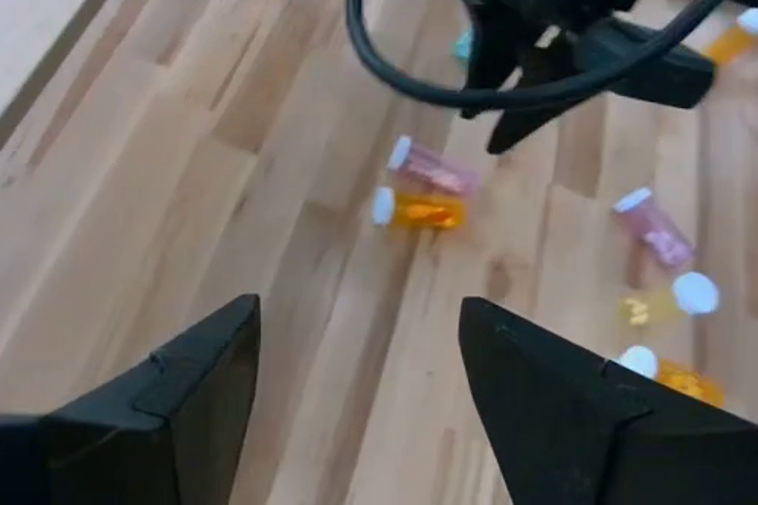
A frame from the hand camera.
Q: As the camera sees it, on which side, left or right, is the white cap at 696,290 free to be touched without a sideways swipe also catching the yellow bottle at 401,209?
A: right
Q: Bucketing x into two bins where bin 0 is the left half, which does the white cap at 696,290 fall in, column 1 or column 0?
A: column 1
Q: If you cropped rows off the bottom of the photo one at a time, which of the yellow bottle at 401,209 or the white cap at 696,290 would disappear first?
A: the white cap
